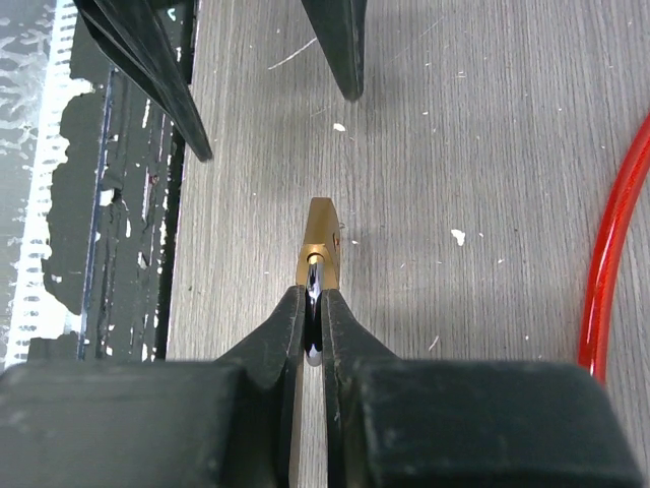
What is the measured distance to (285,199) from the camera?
0.882ft

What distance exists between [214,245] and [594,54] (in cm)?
26.7

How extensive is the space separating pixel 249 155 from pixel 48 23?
0.777 feet

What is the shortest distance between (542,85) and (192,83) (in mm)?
243

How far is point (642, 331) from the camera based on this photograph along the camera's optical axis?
20.9 cm

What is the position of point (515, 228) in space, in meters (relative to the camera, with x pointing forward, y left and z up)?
(0.232, -0.115, 0.012)

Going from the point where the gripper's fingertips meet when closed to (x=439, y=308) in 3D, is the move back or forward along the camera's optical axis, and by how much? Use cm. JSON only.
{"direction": "forward", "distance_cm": 8.6}

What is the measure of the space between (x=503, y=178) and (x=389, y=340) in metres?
0.119

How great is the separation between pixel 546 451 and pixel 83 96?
0.385 meters

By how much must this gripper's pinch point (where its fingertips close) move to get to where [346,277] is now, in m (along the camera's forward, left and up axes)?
(0.101, -0.019, 0.000)

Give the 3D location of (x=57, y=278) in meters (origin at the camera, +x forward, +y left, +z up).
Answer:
(0.299, 0.198, -0.022)

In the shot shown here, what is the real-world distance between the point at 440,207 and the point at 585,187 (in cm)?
8.1

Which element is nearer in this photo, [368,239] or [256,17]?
[368,239]

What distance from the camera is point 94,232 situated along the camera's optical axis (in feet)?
0.983

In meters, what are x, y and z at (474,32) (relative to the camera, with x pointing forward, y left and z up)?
(0.257, -0.101, 0.141)

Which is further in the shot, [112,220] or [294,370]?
[112,220]

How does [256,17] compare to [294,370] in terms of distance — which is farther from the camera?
[256,17]

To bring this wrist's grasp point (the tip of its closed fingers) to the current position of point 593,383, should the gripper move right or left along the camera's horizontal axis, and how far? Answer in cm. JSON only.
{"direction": "right", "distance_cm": 2.5}

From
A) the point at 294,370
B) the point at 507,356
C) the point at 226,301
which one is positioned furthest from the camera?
the point at 226,301

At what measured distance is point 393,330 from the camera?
0.239 metres

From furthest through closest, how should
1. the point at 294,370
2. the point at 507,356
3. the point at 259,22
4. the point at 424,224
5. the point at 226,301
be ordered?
the point at 259,22
the point at 226,301
the point at 424,224
the point at 507,356
the point at 294,370

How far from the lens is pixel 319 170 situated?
0.876ft

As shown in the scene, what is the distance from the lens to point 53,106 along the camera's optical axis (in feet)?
1.074

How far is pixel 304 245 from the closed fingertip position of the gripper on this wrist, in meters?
0.020

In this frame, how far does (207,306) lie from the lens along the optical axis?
26.9 centimetres

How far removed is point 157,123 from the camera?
0.304 metres

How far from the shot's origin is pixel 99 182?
12.02 inches
